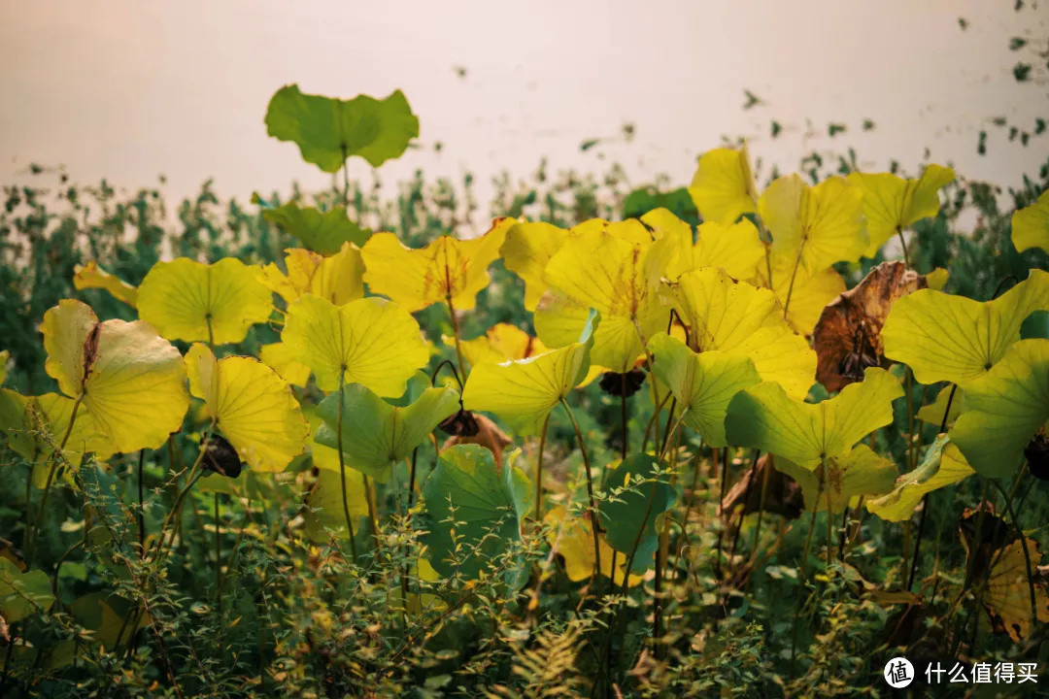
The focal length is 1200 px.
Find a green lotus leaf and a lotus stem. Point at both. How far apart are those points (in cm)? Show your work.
Green lotus leaf: pixel (811, 419), depth ≈ 217.9 cm
Lotus stem: pixel (926, 497), depth ≈ 249.3 cm
Difference in the image plane ≈ 36.0 cm
Depth difference = 249.3 − 217.9 = 31.4 cm
Total distance = √(difference in the image plane² + depth difference²) = √(36.0² + 31.4²) = 47.8 cm
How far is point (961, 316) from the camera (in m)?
2.168
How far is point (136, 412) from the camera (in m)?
2.264
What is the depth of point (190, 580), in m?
3.119
